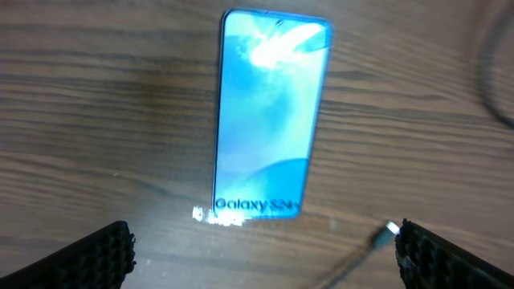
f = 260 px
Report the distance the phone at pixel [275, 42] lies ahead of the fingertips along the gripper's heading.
4.6 inches

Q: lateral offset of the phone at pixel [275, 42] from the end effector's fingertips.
0.5 inches right

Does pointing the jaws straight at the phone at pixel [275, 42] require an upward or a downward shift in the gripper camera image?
Up

